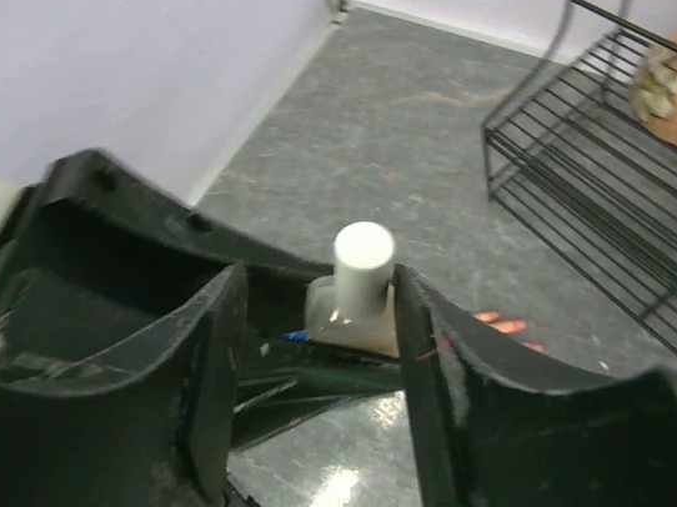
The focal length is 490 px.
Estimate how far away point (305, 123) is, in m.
0.809
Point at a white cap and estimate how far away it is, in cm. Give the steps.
Location: (362, 244)
Edges: (335, 270), (392, 270)
Size in pixels = 392 - 335 = 57 px
Physical size ~ 1.5 cm
Depth = focal length * physical size / size in pixels = 490 * 1.5 / 57 = 12.9 cm
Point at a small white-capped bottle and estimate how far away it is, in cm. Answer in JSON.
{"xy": [349, 304], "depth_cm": 14.2}
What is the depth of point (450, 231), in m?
0.639
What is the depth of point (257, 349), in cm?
14.7
